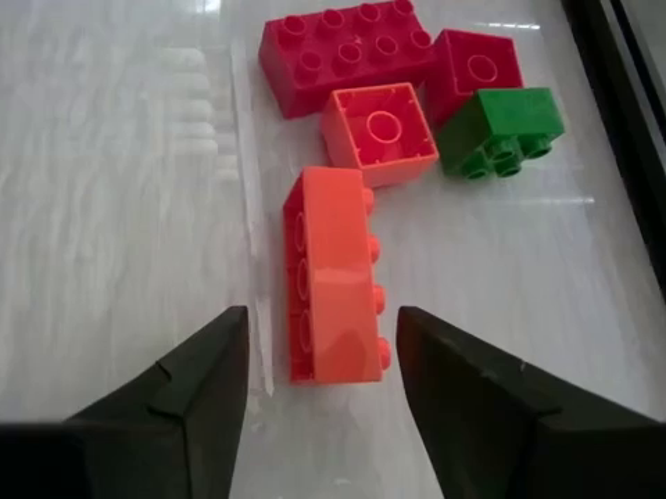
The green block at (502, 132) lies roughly 10.8 centimeters from the fingertips.
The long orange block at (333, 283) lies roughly 2.7 centimeters from the fingertips.
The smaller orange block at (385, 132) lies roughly 9.1 centimeters from the fingertips.
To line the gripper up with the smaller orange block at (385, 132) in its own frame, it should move 2.8 centimeters right and 3.8 centimeters up.
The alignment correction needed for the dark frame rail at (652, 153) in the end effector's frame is 16.0 centimeters right and 2.5 centimeters up.
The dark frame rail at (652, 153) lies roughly 19.8 centimeters from the fingertips.
